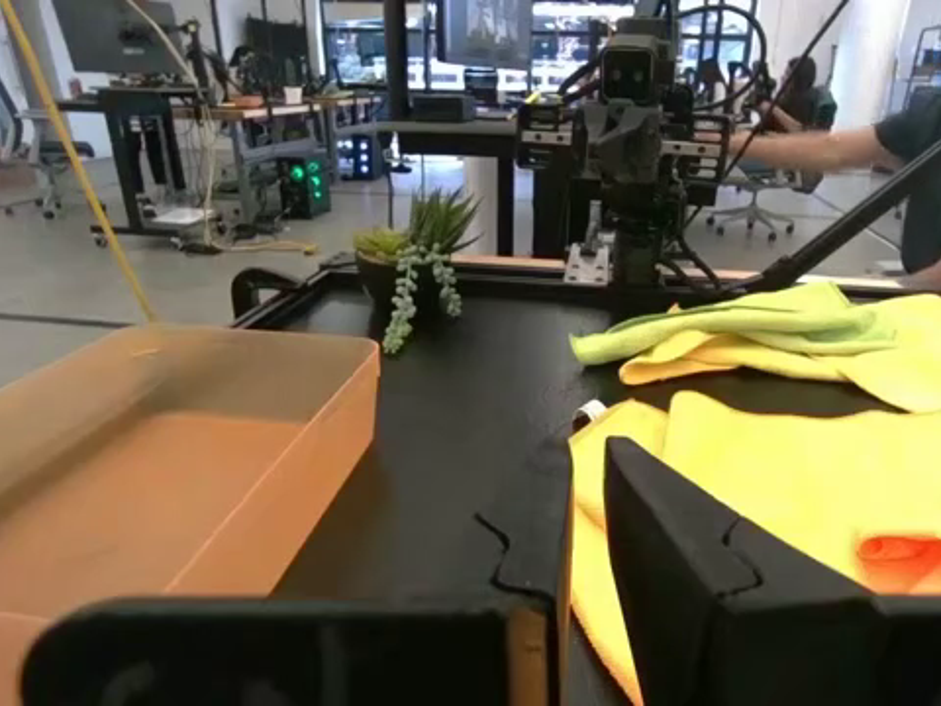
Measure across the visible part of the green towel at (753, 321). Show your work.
Physical size ≈ 23.6 cm
Edge pixels: (613, 327), (878, 317)
Apparent size = sqrt((878 - 613)^2 + (327 - 317)^2) = 265 px
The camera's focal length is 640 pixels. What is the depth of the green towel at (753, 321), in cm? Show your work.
Depth = focal length * physical size / apparent size = 640 * 23.6 / 265 = 57.0 cm
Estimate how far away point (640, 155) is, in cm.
51.4
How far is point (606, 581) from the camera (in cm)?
30.7
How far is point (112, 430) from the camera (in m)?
0.425
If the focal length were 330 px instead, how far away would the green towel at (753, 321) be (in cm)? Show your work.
Depth = focal length * physical size / apparent size = 330 * 23.6 / 265 = 29.4 cm
